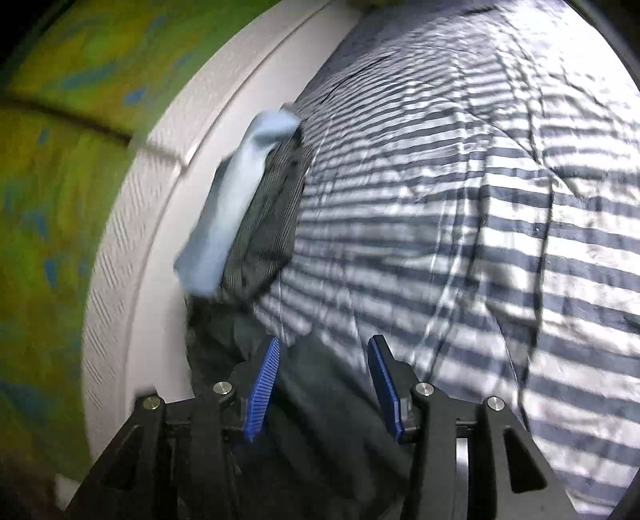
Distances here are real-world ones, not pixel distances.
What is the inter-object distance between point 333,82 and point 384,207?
0.547 m

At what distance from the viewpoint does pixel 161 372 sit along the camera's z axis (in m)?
0.690

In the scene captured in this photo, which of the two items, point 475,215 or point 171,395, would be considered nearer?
point 475,215

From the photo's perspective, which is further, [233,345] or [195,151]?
[195,151]

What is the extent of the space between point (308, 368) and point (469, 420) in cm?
18.8

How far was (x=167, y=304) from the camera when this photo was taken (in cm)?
67.8

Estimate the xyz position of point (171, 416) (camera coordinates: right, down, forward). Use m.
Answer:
(-0.051, 0.048, 0.063)

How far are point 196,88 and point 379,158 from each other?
0.691 m

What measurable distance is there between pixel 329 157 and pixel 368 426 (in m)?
0.373

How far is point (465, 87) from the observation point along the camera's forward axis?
0.182 metres

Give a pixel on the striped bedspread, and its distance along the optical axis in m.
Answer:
(480, 239), 0.146 m

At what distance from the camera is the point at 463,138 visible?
0.175 meters

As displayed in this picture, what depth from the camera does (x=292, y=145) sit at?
34.6 cm

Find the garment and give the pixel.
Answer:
[320,419]

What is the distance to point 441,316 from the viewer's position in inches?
6.08

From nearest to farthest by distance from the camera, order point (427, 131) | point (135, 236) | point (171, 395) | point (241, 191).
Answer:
point (427, 131) < point (241, 191) < point (135, 236) < point (171, 395)

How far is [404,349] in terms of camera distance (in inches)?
6.66

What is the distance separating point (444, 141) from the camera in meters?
0.193

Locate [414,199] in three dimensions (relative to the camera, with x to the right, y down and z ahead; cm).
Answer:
(8.5, -6.8, 20.6)
